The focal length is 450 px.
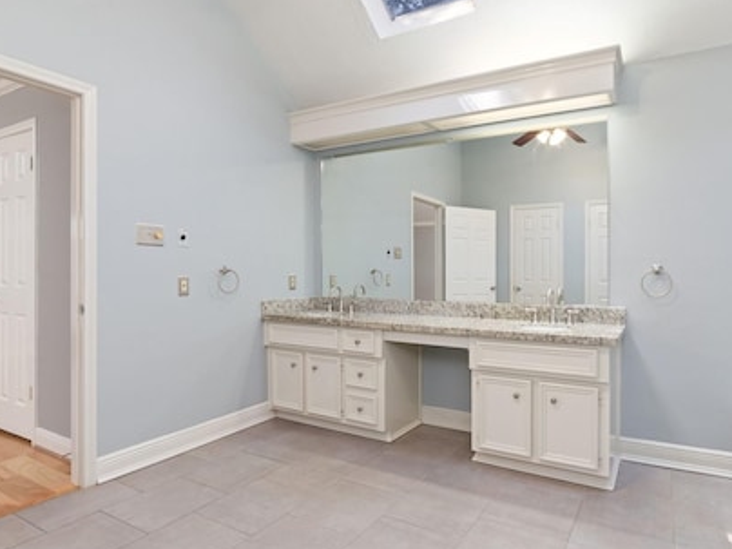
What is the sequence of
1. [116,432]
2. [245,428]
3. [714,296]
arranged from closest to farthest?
[714,296], [116,432], [245,428]

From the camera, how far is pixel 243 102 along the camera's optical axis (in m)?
3.34

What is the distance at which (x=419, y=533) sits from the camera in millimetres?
1914

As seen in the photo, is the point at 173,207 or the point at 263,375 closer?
the point at 173,207

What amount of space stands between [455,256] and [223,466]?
6.41 feet

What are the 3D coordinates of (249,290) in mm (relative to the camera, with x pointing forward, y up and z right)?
(3408, -122, -815)

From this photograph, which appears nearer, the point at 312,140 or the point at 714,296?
the point at 714,296

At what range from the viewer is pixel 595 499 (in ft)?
6.83

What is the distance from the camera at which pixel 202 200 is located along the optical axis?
310cm

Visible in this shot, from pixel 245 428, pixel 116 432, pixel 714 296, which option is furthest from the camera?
pixel 245 428

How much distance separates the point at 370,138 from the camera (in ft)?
11.2

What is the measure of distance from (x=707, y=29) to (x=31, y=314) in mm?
4443

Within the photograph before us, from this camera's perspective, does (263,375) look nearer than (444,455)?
No

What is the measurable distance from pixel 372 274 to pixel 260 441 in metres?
1.43

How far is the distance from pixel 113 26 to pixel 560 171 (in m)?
2.71

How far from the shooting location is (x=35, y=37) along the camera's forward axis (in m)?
2.41

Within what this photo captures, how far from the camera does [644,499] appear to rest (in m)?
2.05

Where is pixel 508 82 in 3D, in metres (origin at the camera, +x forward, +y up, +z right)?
(2.61, 1.15, 0.87)

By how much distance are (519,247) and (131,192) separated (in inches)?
92.6

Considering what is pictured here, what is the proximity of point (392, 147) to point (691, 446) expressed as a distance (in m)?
2.75

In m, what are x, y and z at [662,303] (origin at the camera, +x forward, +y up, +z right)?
(2.39, -0.17, 1.73)

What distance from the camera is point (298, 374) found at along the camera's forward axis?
3322mm

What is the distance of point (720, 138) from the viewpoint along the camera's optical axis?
7.29ft
